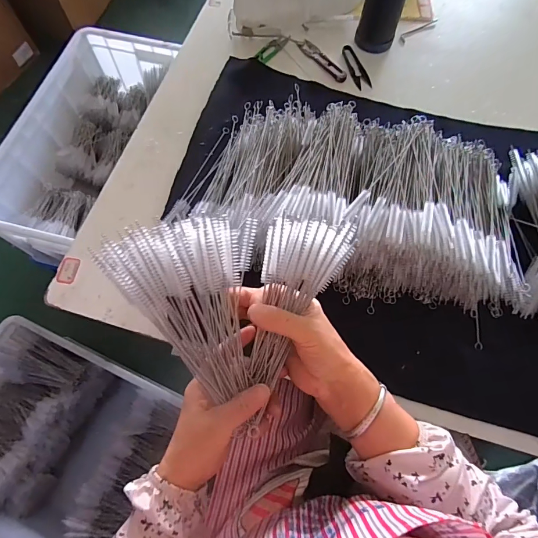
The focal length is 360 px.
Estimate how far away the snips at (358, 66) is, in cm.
64.1
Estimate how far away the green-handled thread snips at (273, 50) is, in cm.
65.6
